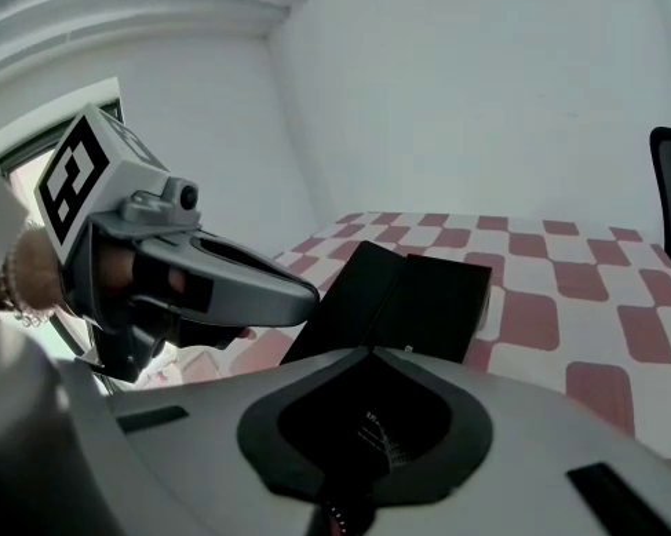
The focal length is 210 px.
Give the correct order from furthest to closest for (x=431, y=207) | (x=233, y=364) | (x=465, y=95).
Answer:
1. (x=431, y=207)
2. (x=465, y=95)
3. (x=233, y=364)

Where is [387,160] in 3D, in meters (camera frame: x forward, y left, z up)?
(1.021, -0.276, 0.591)

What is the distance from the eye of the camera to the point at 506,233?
0.308 meters

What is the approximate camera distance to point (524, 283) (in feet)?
0.684

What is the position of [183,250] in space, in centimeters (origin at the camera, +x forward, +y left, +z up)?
(10.4, 8.3, 0.8)

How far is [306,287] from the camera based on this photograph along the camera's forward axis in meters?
0.128

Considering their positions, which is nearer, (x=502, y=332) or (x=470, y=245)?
(x=502, y=332)

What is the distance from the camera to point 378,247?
0.603 feet

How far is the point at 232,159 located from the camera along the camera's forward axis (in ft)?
3.902

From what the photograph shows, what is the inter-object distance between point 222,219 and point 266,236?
0.333 m

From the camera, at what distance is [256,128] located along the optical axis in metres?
1.243

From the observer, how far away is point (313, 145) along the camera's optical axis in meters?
1.313

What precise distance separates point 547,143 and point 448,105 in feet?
1.514

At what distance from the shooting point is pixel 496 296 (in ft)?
0.696

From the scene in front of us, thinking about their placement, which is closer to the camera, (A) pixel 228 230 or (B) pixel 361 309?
(B) pixel 361 309

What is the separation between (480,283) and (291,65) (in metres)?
1.708

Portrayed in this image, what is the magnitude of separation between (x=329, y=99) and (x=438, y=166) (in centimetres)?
77.7

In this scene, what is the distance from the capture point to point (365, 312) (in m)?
0.159

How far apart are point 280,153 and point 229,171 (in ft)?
1.358

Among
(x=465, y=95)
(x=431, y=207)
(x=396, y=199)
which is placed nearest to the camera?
(x=465, y=95)

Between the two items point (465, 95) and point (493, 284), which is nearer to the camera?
point (493, 284)

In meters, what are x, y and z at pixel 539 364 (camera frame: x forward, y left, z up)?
(0.130, -0.181, -0.097)

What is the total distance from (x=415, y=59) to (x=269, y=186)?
3.913 ft
